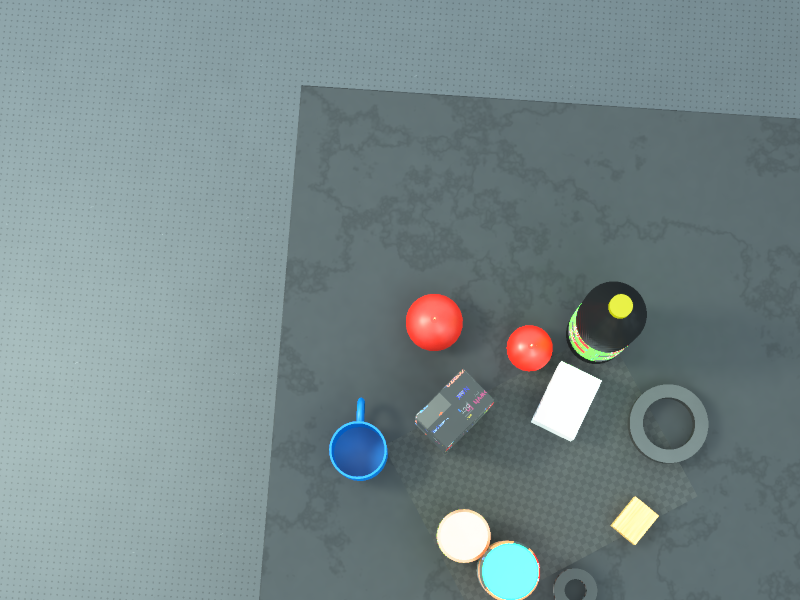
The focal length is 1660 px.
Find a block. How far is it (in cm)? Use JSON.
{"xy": [634, 520], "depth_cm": 240.0}
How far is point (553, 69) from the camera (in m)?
3.144
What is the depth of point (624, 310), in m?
2.154
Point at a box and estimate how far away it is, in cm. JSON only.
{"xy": [453, 411], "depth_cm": 229.1}
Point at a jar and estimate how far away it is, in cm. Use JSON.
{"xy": [508, 570], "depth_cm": 228.6}
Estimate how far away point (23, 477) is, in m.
3.044
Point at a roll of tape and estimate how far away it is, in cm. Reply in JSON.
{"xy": [572, 575], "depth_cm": 239.5}
